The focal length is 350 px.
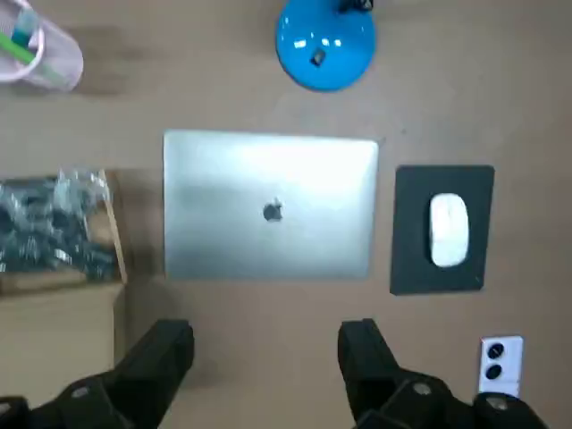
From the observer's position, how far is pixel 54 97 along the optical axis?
0.454m

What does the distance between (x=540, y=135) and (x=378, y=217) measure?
0.290 metres

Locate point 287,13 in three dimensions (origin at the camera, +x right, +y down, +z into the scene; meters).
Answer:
(-0.002, -0.275, 0.462)

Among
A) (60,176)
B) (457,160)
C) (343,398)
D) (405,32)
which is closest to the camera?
(60,176)

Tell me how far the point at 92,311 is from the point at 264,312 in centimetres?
23.6

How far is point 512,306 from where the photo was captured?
58.6 centimetres

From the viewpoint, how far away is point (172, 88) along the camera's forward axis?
1.539ft

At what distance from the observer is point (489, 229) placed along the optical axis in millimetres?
557

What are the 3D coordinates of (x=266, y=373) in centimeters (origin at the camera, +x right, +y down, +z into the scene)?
(-3.5, 24.9, 55.3)

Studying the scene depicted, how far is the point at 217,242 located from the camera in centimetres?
50.5

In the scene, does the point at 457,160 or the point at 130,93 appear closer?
the point at 130,93

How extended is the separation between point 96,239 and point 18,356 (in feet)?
0.572

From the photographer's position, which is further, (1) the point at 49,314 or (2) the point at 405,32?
(2) the point at 405,32

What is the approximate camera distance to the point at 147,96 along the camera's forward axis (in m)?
0.467

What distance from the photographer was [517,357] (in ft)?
1.972

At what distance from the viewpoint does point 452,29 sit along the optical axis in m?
0.499

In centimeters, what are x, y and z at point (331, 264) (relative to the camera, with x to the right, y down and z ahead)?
(6.5, 7.2, 53.1)

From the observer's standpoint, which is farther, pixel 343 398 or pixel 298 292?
pixel 343 398

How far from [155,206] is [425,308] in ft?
1.493

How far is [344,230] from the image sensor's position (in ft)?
1.719

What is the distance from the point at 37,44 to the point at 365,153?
0.426 meters

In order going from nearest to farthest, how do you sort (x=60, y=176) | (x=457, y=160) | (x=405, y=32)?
(x=60, y=176)
(x=405, y=32)
(x=457, y=160)

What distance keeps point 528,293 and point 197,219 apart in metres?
0.562
